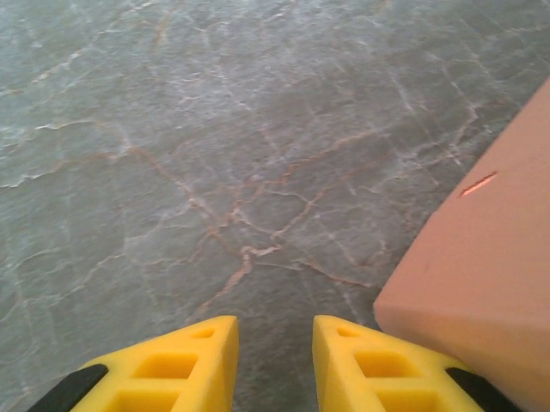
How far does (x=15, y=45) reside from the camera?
0.498 ft

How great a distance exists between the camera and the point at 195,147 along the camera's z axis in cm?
13.6

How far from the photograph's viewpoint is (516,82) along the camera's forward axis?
0.447 feet

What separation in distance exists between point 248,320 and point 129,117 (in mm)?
95

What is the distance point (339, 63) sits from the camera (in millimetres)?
142

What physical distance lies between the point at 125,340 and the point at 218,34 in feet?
0.426

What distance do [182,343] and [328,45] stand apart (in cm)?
13.0

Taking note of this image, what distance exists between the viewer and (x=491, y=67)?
0.454 ft

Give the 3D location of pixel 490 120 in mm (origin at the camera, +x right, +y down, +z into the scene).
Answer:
(87, -34, 133)

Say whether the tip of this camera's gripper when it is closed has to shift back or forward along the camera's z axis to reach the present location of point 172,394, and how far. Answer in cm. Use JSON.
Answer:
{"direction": "back", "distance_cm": 3.6}

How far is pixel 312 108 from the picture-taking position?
0.137 metres

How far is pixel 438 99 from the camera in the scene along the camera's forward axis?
136mm

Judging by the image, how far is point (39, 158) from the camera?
0.451 feet

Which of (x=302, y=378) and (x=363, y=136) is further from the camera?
(x=363, y=136)

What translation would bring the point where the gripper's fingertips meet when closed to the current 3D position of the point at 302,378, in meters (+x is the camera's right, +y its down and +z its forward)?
(0.009, 0.023, 0.020)

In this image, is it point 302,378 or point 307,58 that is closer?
point 302,378

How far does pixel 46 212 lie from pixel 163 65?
77 millimetres

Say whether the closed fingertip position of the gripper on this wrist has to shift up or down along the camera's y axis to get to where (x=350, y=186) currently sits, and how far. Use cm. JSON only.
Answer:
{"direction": "up", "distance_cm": 4.2}

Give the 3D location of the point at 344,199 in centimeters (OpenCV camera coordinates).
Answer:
(2.8, -0.3, 12.8)

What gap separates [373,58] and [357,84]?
0.014 metres

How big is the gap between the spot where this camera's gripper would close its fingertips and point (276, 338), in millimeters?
25

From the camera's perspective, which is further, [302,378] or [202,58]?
[202,58]

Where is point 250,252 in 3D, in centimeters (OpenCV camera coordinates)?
(-0.7, 1.7, 12.4)

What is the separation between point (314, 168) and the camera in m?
0.131

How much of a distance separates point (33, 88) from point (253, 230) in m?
0.116
